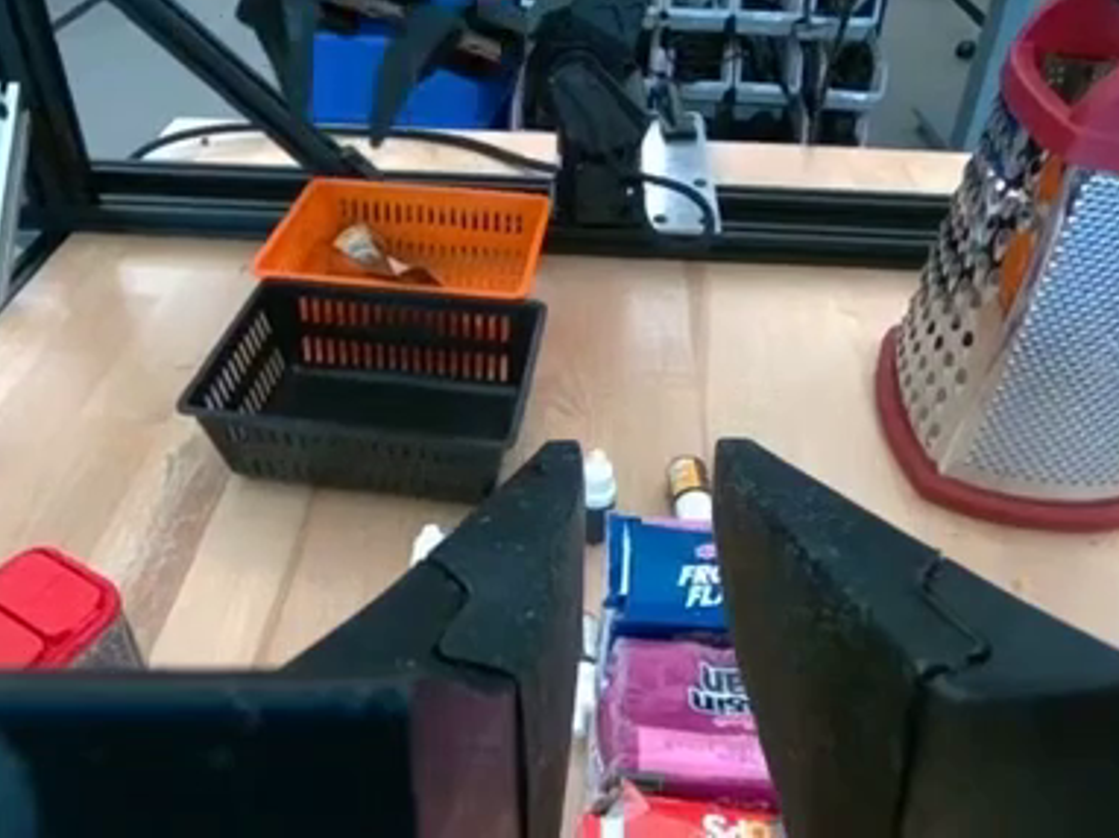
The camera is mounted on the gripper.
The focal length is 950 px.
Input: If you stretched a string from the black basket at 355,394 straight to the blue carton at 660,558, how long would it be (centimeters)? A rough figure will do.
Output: 28 cm
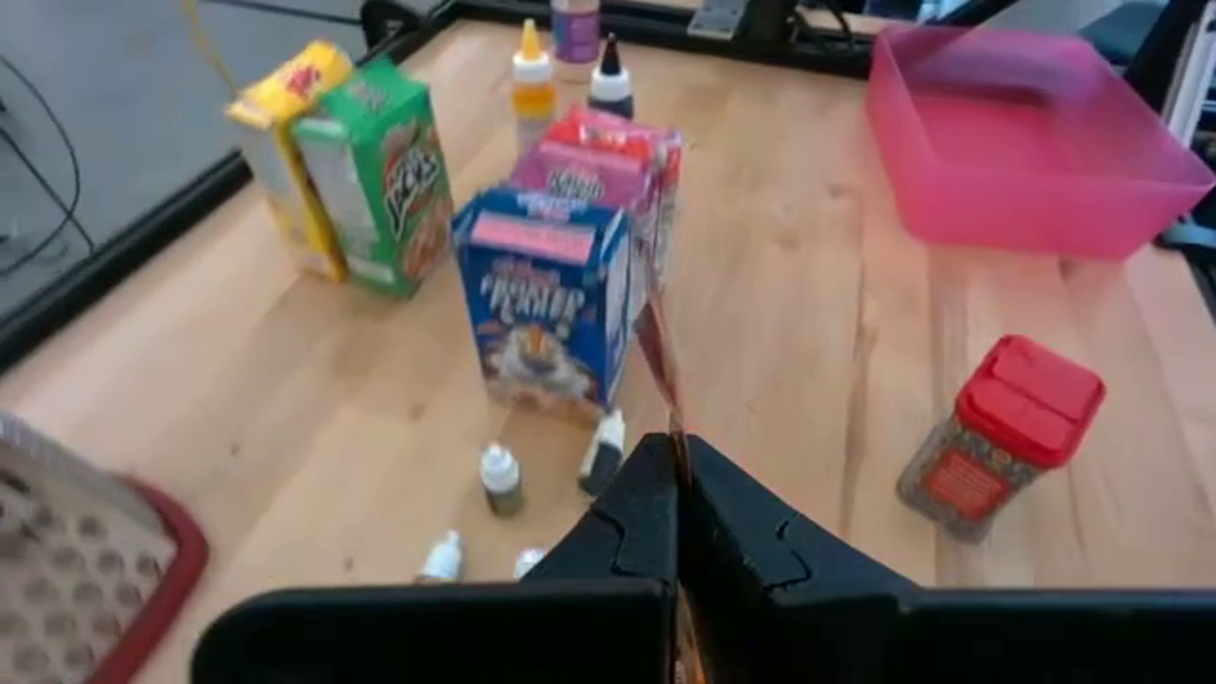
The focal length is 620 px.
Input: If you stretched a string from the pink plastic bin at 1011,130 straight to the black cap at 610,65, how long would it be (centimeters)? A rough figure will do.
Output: 40 cm
